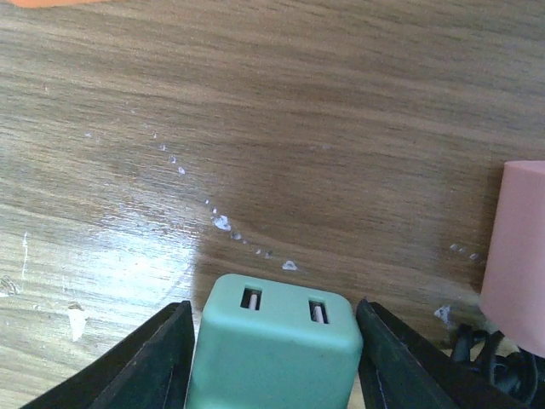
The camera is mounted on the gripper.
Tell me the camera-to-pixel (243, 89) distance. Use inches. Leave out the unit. 3.4
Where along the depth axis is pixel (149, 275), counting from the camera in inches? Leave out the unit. 4.0
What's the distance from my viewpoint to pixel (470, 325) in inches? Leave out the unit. 4.0
